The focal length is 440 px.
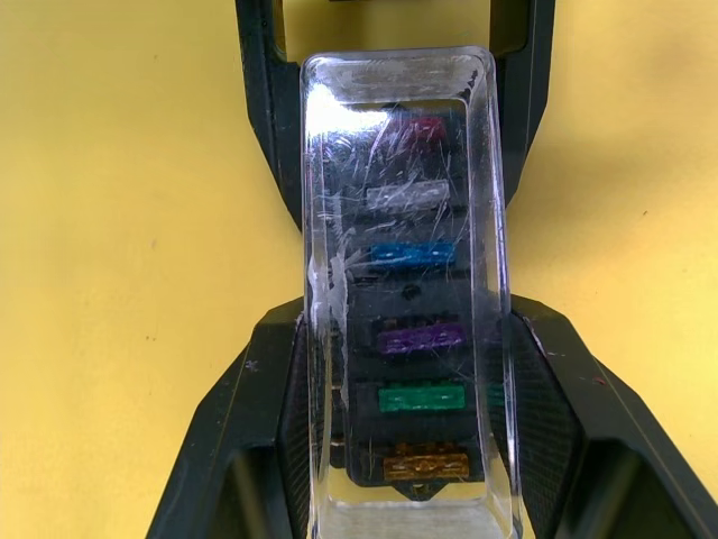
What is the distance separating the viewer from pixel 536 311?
81 millimetres

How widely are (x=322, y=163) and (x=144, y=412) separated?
95 millimetres

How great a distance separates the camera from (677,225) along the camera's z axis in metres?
0.127

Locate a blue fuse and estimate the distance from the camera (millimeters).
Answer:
[412,253], 90 millimeters

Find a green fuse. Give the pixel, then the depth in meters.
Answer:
(421, 398), 0.089 meters

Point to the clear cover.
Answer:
(404,101)

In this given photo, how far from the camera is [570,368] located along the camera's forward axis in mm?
66

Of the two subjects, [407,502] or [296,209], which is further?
[296,209]

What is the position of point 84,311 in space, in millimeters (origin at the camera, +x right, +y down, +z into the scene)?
(-85, 14, 136)

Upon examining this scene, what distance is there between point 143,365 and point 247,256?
46mm

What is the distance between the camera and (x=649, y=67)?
0.432 ft

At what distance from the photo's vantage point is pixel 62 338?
0.136 m

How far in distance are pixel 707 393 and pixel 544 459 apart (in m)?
0.090

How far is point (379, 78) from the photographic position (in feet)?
0.301

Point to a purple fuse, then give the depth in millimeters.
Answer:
(421, 336), 90 millimeters

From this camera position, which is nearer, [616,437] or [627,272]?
[616,437]

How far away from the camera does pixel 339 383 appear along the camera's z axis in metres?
0.091

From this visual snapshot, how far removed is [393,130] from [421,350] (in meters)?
0.047

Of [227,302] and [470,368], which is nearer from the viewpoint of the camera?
[470,368]

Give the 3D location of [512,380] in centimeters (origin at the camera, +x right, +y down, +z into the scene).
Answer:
(2.9, 2.1, 8.1)

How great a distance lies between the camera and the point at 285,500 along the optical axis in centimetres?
6.4
